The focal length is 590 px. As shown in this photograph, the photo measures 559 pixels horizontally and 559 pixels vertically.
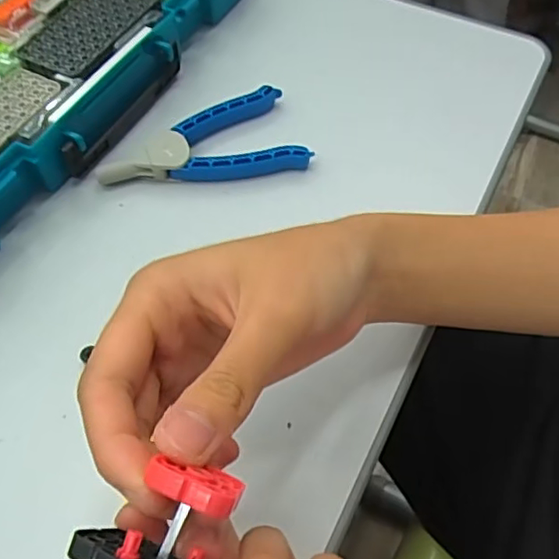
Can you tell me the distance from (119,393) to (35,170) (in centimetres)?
21.3

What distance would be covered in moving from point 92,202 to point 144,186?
0.033 m

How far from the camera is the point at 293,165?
376 mm

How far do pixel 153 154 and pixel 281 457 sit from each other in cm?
20.0

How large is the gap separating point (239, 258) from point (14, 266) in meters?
0.190

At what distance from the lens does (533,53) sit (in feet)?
1.483

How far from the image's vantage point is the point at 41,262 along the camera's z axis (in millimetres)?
345

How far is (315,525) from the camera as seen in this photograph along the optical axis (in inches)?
10.53

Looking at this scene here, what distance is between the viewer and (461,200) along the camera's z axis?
55.2 centimetres

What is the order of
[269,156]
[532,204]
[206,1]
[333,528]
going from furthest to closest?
[532,204]
[206,1]
[269,156]
[333,528]

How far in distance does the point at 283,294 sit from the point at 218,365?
3.1 centimetres

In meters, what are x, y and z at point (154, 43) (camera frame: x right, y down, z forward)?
(-0.084, -0.158, 0.397)

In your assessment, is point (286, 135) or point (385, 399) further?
point (286, 135)

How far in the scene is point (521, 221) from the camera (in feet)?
1.032

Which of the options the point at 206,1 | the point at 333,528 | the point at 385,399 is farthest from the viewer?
the point at 206,1

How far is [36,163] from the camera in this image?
0.343m

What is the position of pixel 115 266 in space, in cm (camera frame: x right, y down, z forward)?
(-9.6, -0.8, 34.9)

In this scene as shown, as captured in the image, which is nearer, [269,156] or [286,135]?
[269,156]

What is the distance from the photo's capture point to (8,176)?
33.4 centimetres

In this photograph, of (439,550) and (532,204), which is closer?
(439,550)

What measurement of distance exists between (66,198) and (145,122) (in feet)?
0.250

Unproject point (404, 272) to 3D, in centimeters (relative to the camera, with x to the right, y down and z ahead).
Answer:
(5.4, -0.3, 25.4)

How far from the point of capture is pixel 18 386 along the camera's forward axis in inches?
11.91
